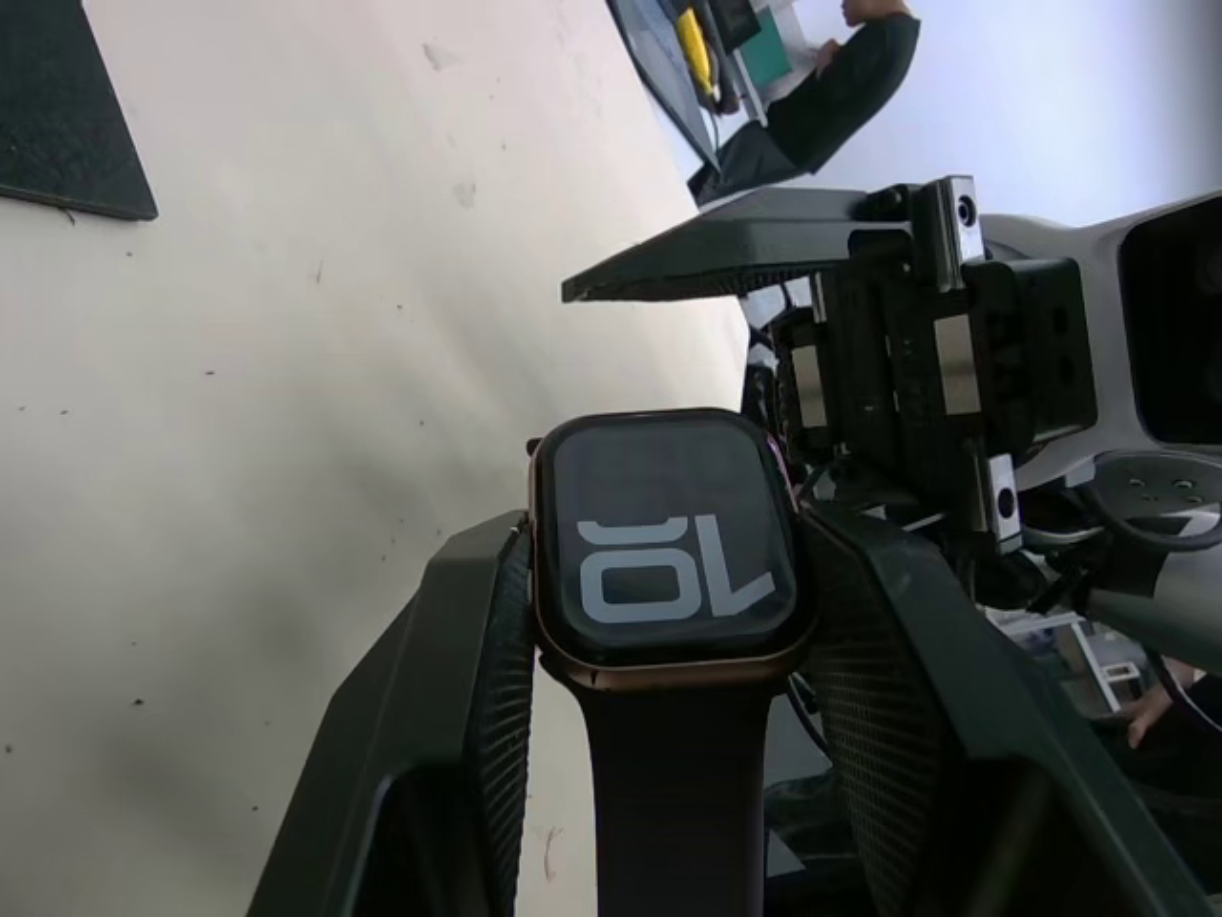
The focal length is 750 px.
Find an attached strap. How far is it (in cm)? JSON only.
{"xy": [678, 805], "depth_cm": 8.8}
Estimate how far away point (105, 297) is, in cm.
13.1
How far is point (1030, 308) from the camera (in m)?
0.142
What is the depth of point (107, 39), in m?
0.146
